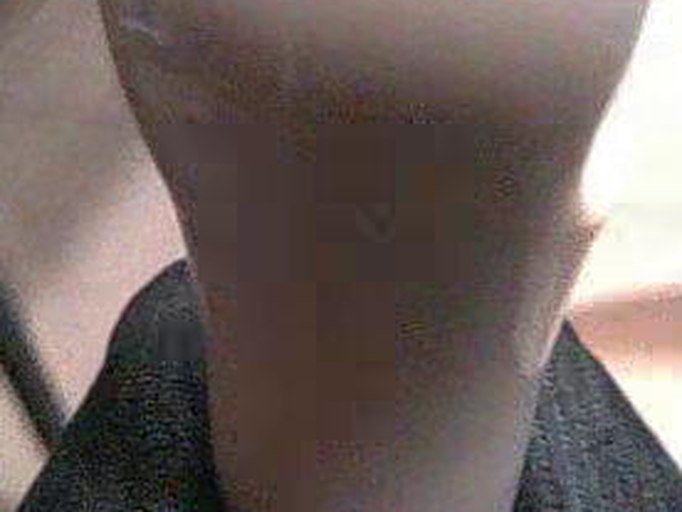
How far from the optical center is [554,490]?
0.06 meters

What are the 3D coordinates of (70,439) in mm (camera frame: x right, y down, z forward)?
(-19, 13, 68)

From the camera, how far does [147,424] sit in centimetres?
6.4

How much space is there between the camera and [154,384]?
0.07 m

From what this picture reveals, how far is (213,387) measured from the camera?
6.1 centimetres

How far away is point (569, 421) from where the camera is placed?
2.67 inches

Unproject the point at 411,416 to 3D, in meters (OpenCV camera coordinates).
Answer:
(0.004, 0.009, 0.055)

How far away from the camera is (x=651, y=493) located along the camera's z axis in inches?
2.54

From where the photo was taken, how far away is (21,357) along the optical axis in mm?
623

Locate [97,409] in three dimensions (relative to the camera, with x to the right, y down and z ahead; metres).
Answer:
(-0.017, 0.011, 0.068)

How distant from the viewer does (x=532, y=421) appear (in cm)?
6.3

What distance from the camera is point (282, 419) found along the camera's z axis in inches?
2.24
